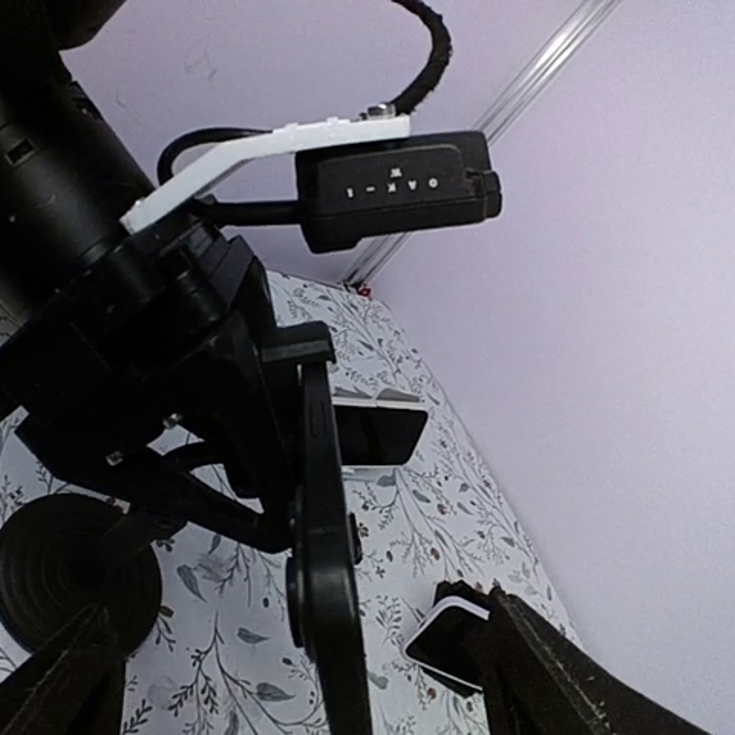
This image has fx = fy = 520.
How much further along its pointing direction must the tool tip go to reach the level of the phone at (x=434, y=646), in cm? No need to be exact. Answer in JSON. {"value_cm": 19}
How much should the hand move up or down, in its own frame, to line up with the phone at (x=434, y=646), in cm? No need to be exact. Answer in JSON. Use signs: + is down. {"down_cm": 30}
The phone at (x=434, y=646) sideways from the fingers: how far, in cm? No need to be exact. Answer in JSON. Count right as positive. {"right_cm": 12}
